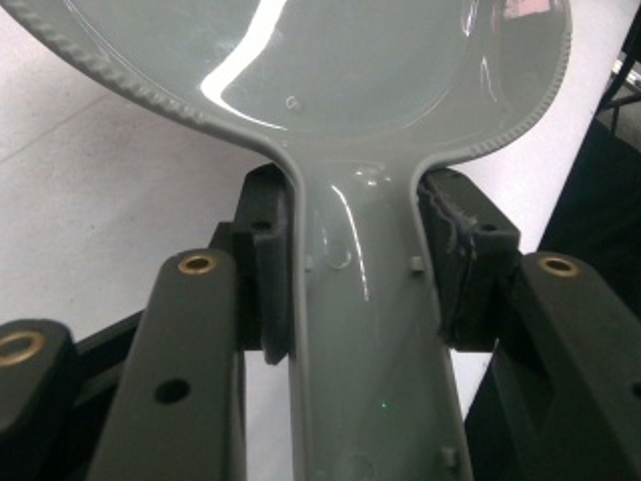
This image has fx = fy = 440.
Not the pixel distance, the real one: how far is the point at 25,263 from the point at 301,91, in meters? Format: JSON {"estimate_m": 0.11}
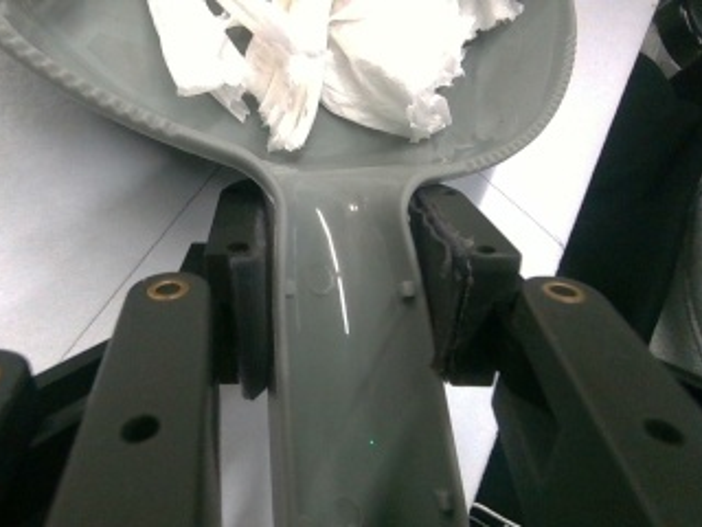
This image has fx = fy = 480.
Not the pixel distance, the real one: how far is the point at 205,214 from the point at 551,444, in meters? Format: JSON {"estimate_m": 0.09}
